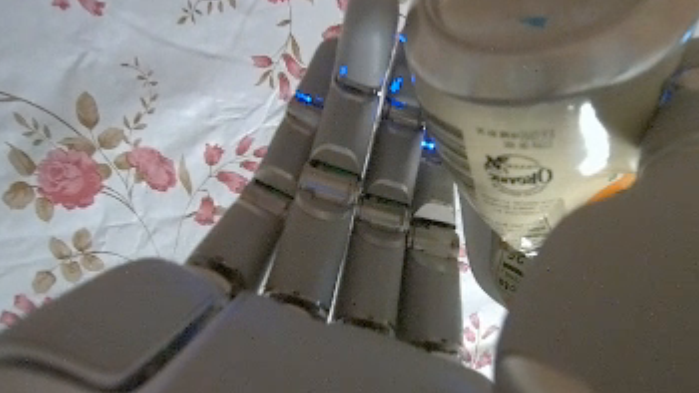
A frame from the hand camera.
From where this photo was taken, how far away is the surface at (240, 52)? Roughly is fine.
16 inches.
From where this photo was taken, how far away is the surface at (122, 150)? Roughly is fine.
16 inches.
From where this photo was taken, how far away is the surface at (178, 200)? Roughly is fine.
17 inches.
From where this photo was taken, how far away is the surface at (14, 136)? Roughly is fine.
15 inches.
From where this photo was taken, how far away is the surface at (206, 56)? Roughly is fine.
16 inches.
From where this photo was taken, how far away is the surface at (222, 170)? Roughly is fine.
17 inches.
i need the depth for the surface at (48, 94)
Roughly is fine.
Roughly 15 inches.
